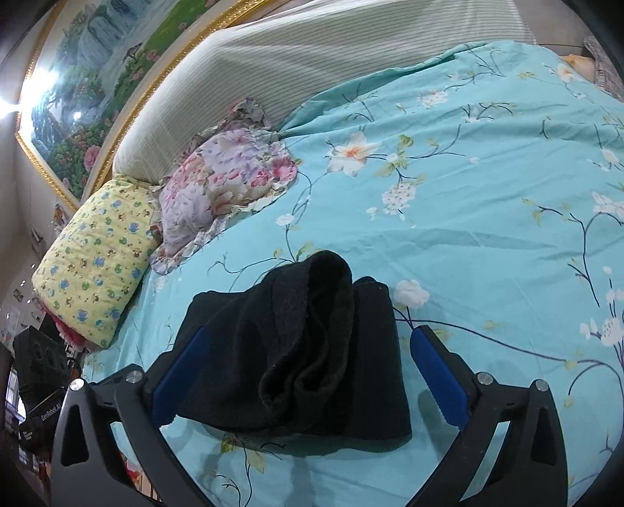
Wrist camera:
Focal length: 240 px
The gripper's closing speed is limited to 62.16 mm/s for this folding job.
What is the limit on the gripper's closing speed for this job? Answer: The gripper's closing speed is limited to 62.16 mm/s.
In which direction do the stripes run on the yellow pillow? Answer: The yellow pillow does not have stripes; it is printed with small figures.
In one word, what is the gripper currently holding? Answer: Nothing
Is it the case that the turquoise floral bedspread located at column 487, row 194 lies farther from the camera than the folded black fleece pants located at column 312, row 351? Answer yes or no. Answer: yes
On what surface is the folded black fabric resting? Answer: A bed with a floral cover
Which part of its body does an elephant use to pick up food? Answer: Its trunk
